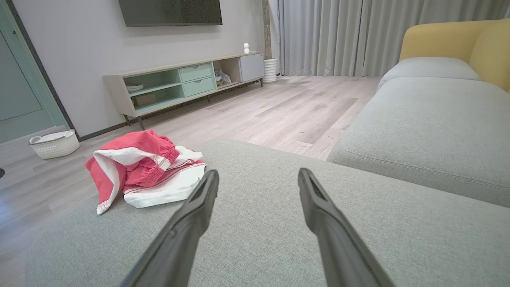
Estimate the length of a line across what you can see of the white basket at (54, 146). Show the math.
Actual span ≈ 19.9 cm
Opposite edges: (52, 133), (56, 157)
Span in pixels = √((56 − 52)² + (157 − 133)²) = 24 px
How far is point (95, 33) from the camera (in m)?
1.644
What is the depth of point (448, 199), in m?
0.299
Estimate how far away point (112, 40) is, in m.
1.759
